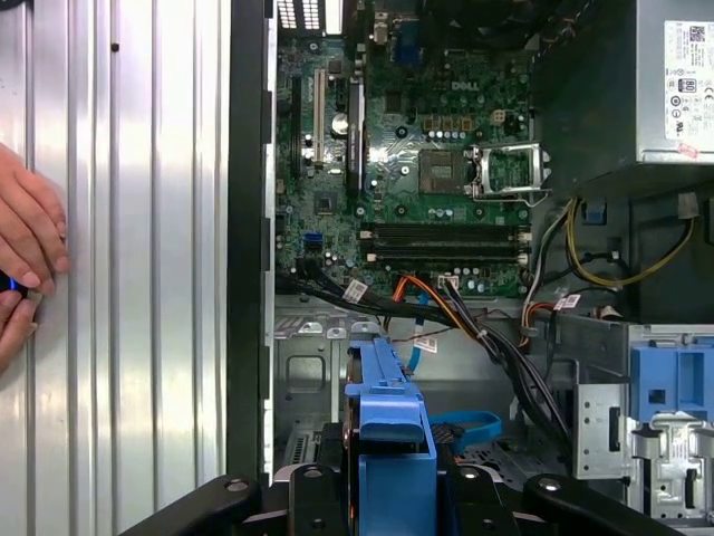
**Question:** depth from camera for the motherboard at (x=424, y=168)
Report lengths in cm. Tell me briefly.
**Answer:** The distance between the lens and the motherboard at (x=424, y=168) is 42.2 cm.

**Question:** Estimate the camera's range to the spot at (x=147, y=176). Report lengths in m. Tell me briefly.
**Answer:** From where the picture was taken, the spot at (x=147, y=176) is about 0.430 m away.

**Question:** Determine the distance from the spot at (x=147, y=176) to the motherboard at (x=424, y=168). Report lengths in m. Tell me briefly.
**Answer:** Going straight from the spot at (x=147, y=176) to the motherboard at (x=424, y=168) covers 0.269 m.

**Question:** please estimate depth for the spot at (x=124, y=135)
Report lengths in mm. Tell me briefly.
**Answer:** Along the camera's viewing axis, the spot at (x=124, y=135) is 429 mm out.

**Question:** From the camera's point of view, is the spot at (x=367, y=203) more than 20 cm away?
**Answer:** Yes

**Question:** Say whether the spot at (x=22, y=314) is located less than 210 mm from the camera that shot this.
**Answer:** No

